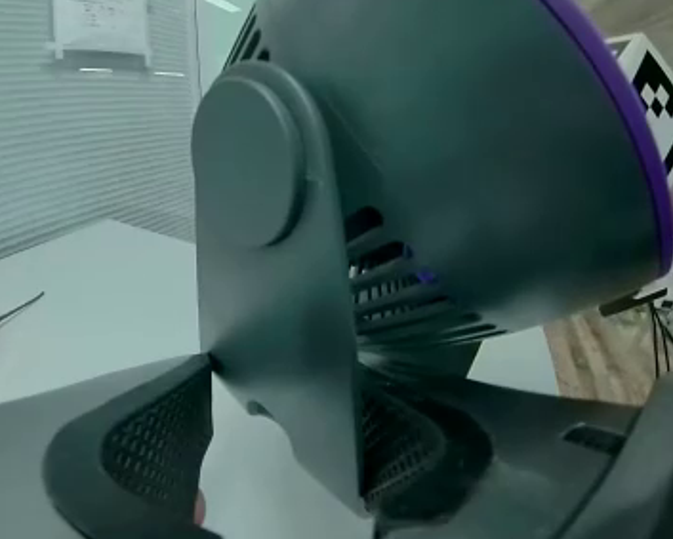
Q: Which lies at the greater depth: the spot at pixel 100,54 or the spot at pixel 153,292? Answer in a sentence.
A: I'd go with the spot at pixel 100,54.
Q: Estimate depth: the paper notice near 103,8. Tell me briefly.
A: Maybe 43.5 cm.
Q: How far into the scene is the spot at pixel 63,378, counting from the camera? Tell me briefly.
A: Depth: 22.9 cm.
